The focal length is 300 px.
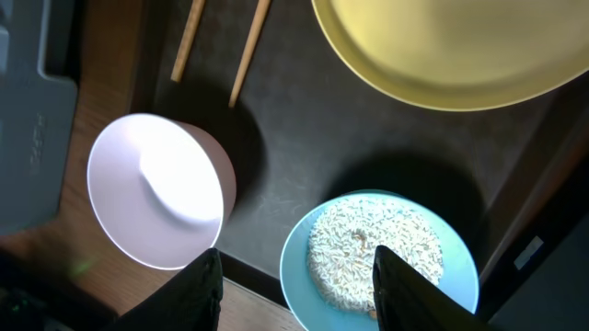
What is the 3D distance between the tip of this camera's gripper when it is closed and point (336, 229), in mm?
136

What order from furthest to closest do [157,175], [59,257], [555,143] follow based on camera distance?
1. [59,257]
2. [157,175]
3. [555,143]

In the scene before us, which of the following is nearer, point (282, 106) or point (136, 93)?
point (282, 106)

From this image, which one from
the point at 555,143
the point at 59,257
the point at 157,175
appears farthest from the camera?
the point at 59,257

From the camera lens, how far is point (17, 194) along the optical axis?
0.272 meters

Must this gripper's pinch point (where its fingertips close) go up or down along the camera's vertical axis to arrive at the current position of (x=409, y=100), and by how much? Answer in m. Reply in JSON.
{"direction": "up", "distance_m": 0.075}

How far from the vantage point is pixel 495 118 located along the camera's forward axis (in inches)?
7.52

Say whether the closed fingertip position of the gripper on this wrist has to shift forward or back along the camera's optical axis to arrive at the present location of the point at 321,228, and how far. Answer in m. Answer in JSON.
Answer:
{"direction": "forward", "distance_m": 0.133}

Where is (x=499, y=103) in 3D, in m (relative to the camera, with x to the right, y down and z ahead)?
(0.123, -0.036, 0.175)

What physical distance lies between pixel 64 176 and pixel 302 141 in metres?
0.257

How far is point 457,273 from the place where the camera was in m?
0.184

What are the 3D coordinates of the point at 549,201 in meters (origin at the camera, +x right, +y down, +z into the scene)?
(0.165, 0.024, 0.189)

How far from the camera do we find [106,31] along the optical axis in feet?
0.843

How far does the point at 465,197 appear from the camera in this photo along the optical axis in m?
0.206

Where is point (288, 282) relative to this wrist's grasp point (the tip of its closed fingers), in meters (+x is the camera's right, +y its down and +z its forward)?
(-0.002, 0.048, 0.113)

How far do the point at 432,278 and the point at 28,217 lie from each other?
370 mm

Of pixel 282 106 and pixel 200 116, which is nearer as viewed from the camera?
pixel 282 106

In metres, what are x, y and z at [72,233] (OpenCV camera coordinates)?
(-0.238, 0.075, 0.321)

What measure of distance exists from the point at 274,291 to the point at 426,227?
13.8 cm

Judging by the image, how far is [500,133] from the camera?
0.192 meters

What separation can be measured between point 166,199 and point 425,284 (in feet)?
0.807

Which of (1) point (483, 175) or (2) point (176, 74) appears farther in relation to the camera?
(2) point (176, 74)

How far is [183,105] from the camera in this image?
24.9cm

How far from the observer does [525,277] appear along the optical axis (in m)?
0.177

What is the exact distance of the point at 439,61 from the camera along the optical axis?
19.1 cm

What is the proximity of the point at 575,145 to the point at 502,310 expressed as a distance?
11.1 centimetres

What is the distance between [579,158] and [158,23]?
311mm
